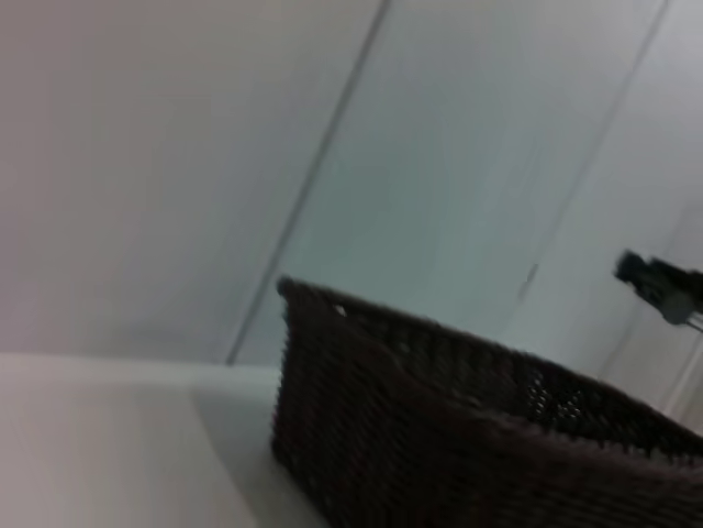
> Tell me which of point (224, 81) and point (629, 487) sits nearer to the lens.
point (629, 487)
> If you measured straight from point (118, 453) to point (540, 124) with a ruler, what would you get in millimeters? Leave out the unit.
473
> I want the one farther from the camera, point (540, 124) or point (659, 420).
point (540, 124)
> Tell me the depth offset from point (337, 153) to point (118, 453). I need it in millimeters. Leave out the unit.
-153
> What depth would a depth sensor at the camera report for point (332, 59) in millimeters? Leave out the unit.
447
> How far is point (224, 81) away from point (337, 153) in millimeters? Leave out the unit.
106
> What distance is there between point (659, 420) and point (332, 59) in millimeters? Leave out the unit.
350
